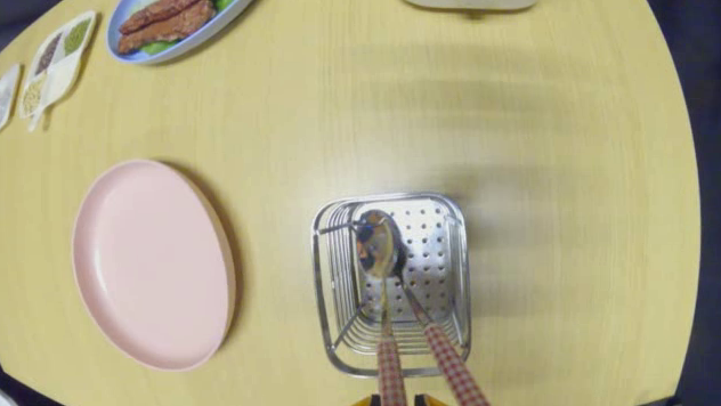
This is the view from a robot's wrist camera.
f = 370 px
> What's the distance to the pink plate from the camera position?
From where the picture was taken, the pink plate is about 304 mm away.
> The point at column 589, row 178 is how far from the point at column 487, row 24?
The distance from the point at column 487, row 24 to the point at column 589, row 178 is 173 mm.
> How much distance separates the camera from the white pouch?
I can't find the white pouch in this picture.
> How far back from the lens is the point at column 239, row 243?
Judging by eye, the point at column 239, row 243 is 293 mm from the camera.
